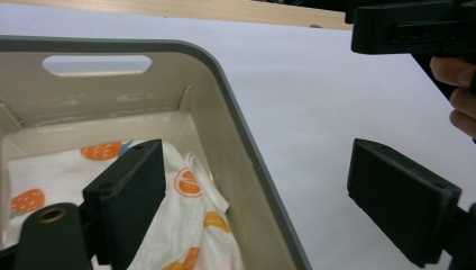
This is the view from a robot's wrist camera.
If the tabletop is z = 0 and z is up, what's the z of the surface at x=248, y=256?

Its height is 0.9in.

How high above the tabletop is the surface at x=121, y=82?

It's 1.8in up.

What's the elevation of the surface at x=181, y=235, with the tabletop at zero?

Its height is 1.3in.

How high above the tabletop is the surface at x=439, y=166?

It's 0.0in up.

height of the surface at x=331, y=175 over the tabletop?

Its height is 0.0in.

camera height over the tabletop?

The camera is at 9.7in.

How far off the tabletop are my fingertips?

The drop is 6.1in.

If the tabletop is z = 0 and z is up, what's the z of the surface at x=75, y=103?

It's 0.9in up.

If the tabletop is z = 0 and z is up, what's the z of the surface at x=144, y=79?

It's 1.9in up.

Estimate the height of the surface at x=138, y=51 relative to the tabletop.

Its height is 3.3in.

